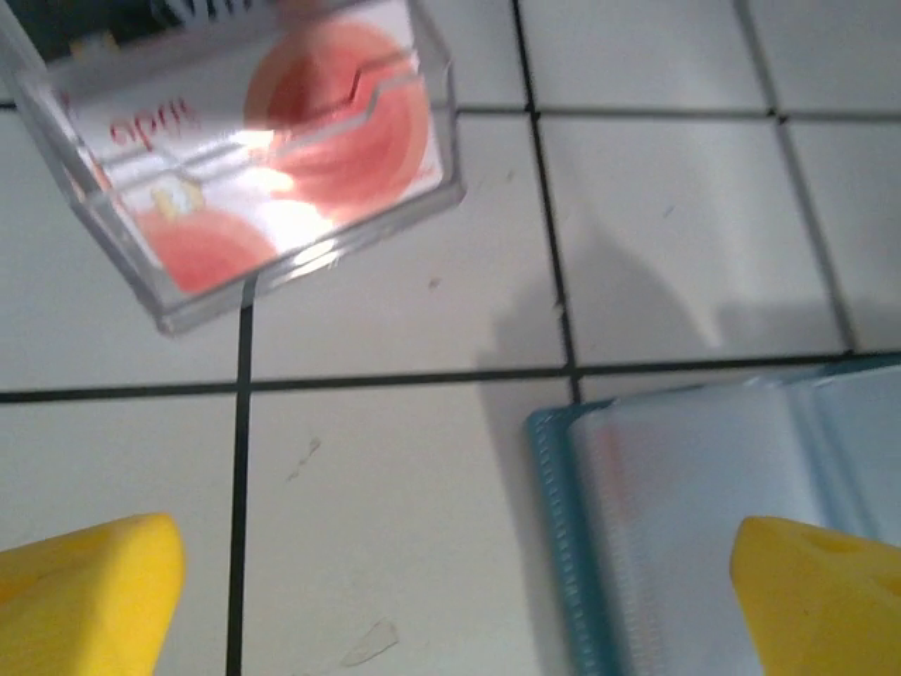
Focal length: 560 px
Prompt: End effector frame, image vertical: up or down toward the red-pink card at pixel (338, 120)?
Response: Up

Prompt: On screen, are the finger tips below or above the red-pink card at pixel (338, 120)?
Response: Below

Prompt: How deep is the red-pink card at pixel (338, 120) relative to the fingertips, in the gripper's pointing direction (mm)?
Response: About 94 mm

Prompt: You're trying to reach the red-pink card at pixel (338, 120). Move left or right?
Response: Left

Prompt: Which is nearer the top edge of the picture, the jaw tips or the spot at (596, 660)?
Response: The jaw tips

